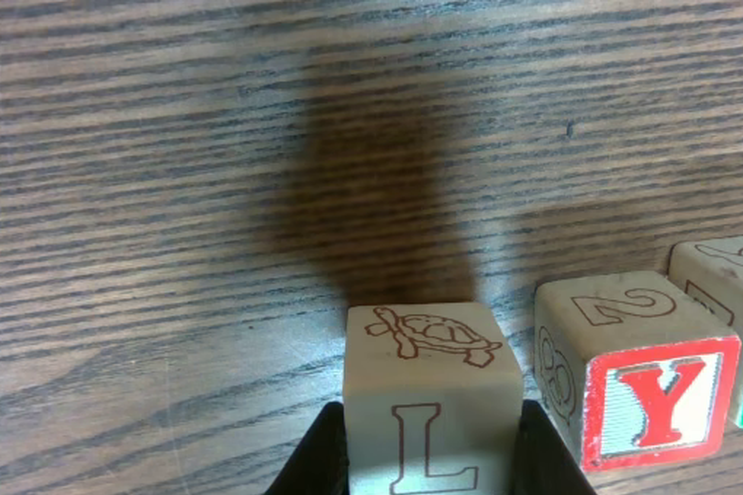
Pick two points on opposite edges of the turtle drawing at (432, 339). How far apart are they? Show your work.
Real size ≈ 2.6 cm
Endpoints: (366, 328), (493, 350)
Apparent size = sqrt((493 - 366)^2 + (350 - 328)^2) = 129 px
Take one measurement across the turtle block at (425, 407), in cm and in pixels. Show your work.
Real size ≈ 3.0 cm
Endpoints: (344, 411), (520, 404)
Apparent size = sqrt((520 - 344)^2 + (411 - 404)^2) = 176 px
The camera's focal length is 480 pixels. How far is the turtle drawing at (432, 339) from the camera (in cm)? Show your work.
Depth = focal length * real size / apparent size = 480 * 2.6 / 129 = 9.7 cm
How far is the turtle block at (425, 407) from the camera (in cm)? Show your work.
Depth = focal length * real size / apparent size = 480 * 3.0 / 176 = 8.2 cm
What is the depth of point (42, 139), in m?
0.09
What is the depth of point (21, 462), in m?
0.12
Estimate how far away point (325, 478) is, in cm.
7.3
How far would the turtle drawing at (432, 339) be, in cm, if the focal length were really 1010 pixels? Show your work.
Depth = focal length * real size / apparent size = 1010 * 2.6 / 129 = 20.4 cm
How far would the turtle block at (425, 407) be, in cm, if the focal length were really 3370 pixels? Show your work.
Depth = focal length * real size / apparent size = 3370 * 3.0 / 176 = 57.4 cm
